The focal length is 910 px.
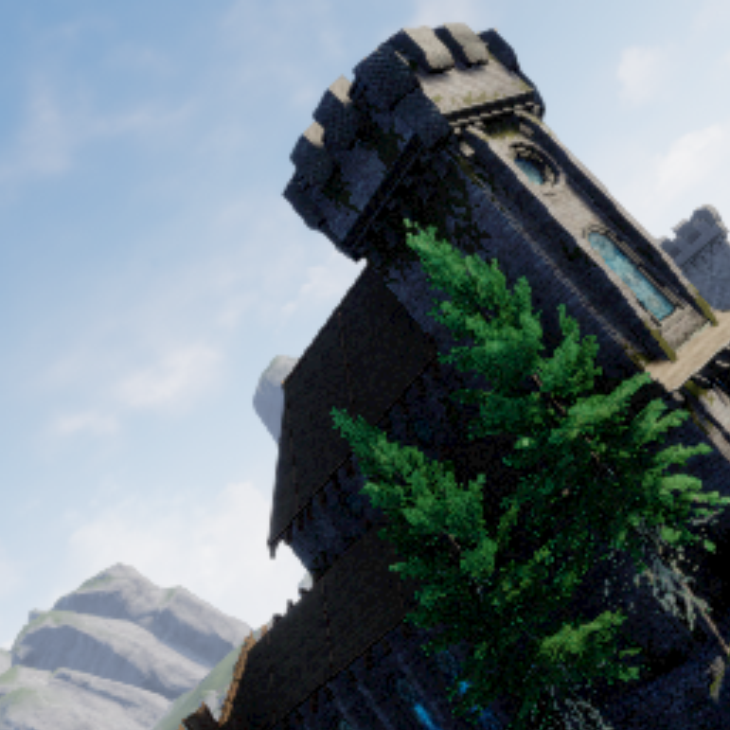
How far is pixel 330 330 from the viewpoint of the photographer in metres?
40.2

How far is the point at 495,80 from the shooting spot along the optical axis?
31.7m

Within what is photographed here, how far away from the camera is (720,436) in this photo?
2663 cm

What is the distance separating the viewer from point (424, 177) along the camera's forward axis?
30038 mm

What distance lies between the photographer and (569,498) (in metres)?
23.7

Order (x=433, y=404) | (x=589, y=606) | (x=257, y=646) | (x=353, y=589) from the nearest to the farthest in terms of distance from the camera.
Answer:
1. (x=589, y=606)
2. (x=433, y=404)
3. (x=353, y=589)
4. (x=257, y=646)

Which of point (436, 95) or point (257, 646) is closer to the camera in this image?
point (436, 95)

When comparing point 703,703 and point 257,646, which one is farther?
point 257,646

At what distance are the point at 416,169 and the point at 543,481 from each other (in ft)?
40.7

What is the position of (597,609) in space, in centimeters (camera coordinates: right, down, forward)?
(697, 697, 2761)

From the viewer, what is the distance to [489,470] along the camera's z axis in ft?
96.8

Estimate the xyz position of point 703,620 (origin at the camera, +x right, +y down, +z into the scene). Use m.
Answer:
(8.30, 6.04, 22.68)

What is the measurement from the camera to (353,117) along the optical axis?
29.9 meters

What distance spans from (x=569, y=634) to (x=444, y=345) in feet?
35.7

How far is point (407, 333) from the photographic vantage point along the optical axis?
111 ft

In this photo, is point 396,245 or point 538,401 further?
point 396,245

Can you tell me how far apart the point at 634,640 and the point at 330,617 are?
14538mm

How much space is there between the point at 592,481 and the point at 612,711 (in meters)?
8.90

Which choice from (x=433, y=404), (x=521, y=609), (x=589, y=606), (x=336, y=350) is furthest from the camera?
(x=336, y=350)

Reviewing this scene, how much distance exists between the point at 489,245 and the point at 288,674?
21860 millimetres

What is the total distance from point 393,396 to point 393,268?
492 centimetres

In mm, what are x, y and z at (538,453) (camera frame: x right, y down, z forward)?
(4269, 1996, 22215)

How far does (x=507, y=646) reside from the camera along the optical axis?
25.9m
